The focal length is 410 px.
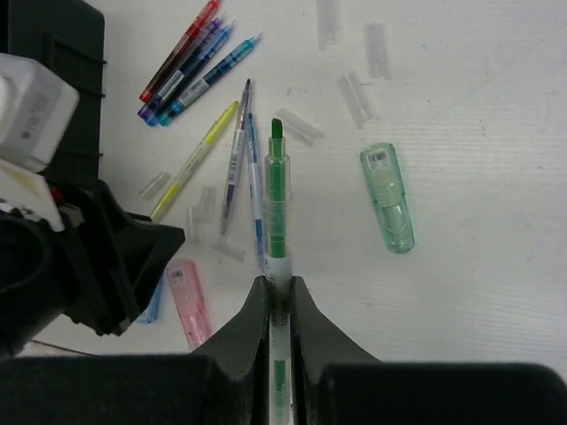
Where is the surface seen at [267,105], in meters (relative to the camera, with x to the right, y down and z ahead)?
(-0.014, -0.092, 0.354)

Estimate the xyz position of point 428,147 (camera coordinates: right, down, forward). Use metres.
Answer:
(0.111, -0.050, 0.312)

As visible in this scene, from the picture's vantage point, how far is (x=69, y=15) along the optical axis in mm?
368

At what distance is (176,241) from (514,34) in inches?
11.36

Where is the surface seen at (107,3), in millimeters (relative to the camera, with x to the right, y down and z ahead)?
(-176, -208, 410)

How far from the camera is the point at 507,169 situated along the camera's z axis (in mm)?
294

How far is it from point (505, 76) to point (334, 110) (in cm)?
12.7

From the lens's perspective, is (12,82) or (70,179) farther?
(70,179)

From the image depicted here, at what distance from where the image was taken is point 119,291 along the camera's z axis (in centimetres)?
23.2

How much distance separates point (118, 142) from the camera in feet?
1.323

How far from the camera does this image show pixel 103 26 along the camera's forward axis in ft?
1.339

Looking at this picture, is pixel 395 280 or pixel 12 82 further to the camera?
pixel 395 280

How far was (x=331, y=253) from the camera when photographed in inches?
13.17

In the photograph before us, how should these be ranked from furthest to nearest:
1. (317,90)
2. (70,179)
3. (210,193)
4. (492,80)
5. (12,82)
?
(210,193), (317,90), (492,80), (70,179), (12,82)

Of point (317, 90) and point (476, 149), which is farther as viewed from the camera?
point (317, 90)

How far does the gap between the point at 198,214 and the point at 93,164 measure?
0.405 ft

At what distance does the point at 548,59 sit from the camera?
0.943 feet

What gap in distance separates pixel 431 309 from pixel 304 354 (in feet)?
0.854

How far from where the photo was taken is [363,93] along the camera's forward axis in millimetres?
328

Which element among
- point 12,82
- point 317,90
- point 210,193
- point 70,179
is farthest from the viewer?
point 210,193

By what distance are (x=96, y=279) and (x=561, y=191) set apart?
31.0 centimetres

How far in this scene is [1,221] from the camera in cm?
20.2

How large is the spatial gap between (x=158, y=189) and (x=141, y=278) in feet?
0.460
